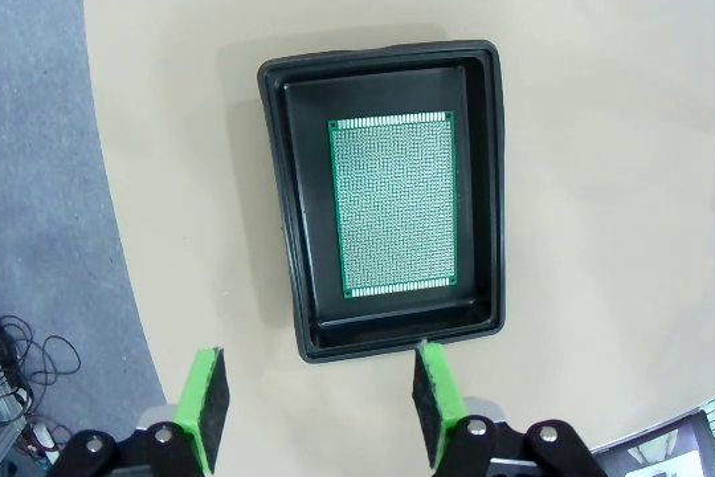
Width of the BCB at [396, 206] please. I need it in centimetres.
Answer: Around 7.8 cm across.
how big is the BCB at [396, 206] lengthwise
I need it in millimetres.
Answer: Probably 117 mm.
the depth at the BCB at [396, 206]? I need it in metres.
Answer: Its depth is about 0.303 m.
